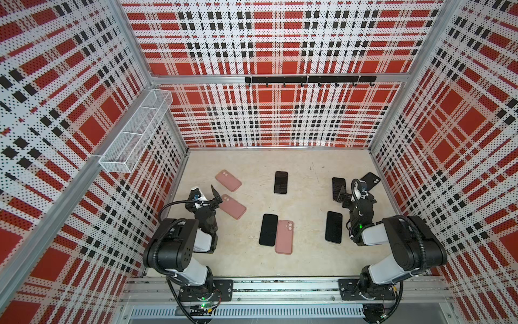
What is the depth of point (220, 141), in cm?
125.4
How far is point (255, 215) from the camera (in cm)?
94.9
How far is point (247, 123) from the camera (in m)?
1.15
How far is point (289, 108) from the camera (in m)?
1.07
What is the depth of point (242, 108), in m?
1.07
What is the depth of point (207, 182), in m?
1.07
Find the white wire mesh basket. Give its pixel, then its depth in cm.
(126, 150), 71.1 cm
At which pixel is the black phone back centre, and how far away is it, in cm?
(280, 179), 107.7 cm
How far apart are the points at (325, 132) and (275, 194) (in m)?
0.51
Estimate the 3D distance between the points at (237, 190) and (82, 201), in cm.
59.3
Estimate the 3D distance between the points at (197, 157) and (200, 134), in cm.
13.9
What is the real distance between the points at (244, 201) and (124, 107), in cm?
64.1
